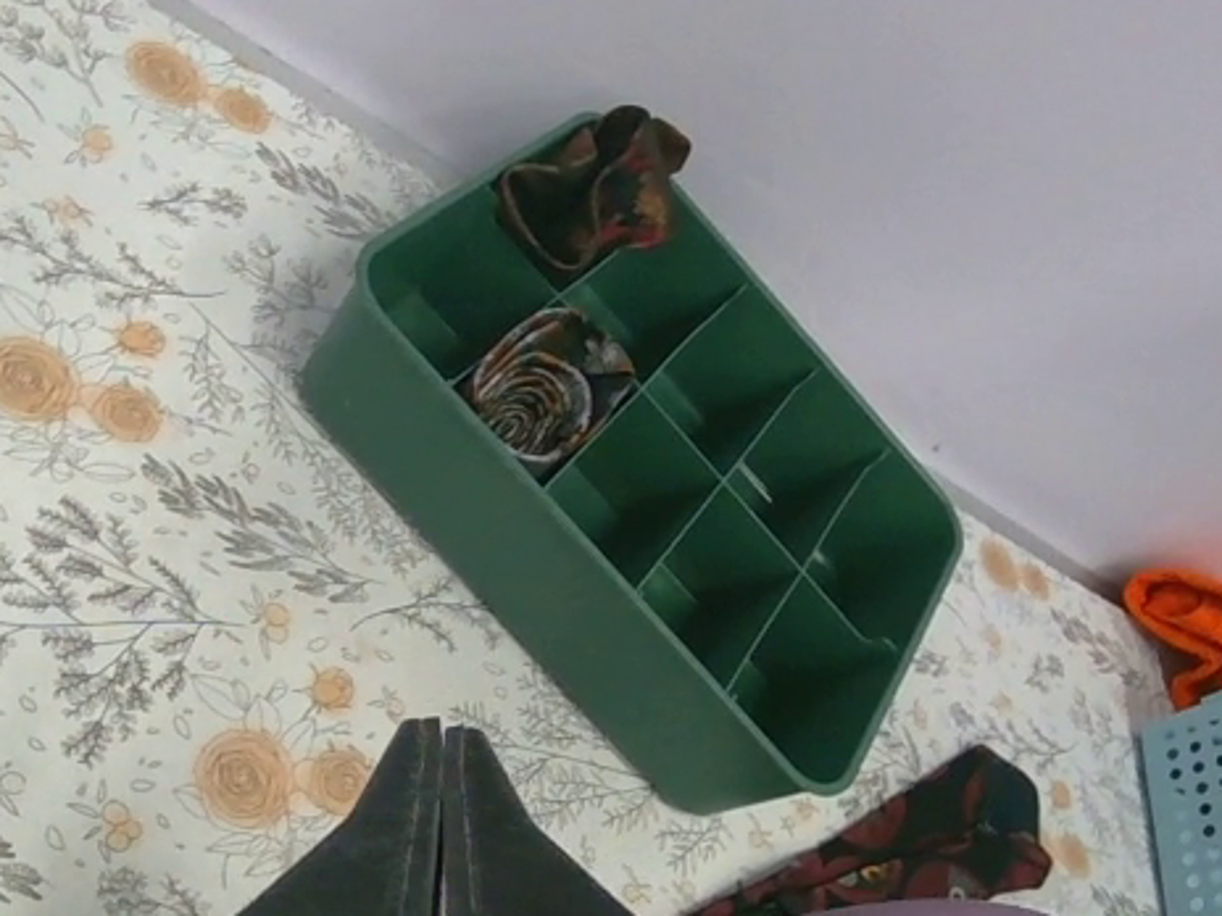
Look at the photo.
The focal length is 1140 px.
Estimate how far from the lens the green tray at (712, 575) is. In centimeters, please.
58 centimeters
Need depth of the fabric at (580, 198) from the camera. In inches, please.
21 inches
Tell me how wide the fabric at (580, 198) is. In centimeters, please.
6 centimeters
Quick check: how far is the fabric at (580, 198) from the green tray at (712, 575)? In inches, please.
8 inches
